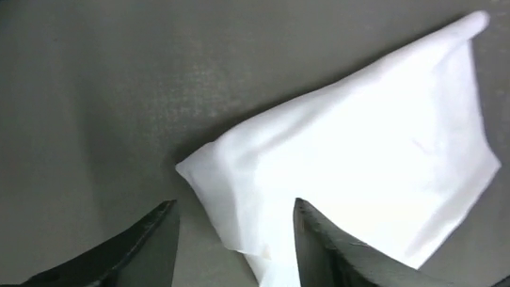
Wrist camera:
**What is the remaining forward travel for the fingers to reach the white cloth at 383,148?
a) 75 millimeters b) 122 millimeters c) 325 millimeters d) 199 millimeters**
a

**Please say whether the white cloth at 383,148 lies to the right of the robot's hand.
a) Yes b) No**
a

